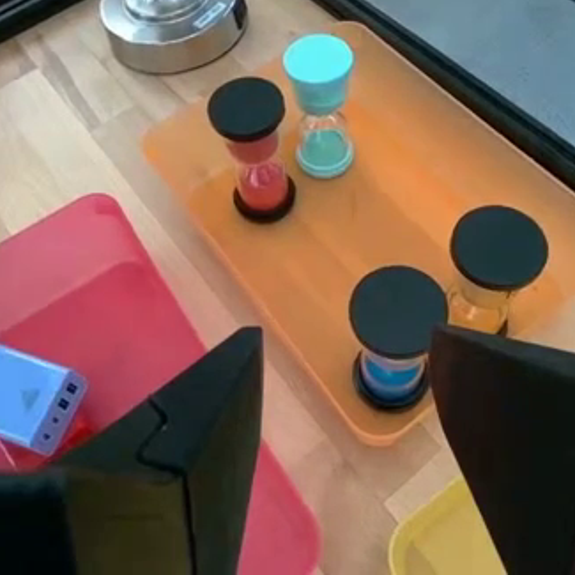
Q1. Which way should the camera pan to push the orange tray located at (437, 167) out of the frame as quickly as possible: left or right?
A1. left

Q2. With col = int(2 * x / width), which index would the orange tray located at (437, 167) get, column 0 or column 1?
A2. column 1

